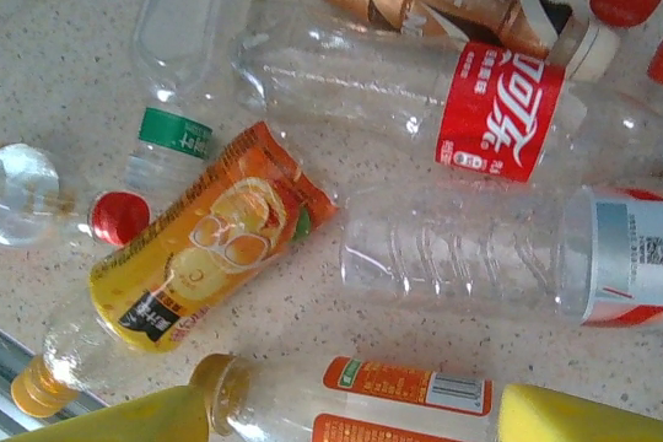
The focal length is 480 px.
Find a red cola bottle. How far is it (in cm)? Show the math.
Location: (490, 109)
Edges: (470, 170), (500, 49)
Size in the image = √((500 − 470)² + (170 − 49)²) = 125 px
Real size ≈ 5.6 cm
Depth = focal length × real size ÷ size in the image = 480 × 5.6 ÷ 125 = 21.5 cm
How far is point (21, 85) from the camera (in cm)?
33.6
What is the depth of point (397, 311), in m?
0.27
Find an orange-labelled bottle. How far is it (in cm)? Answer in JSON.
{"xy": [404, 441], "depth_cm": 20.0}
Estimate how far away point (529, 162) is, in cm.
21.7
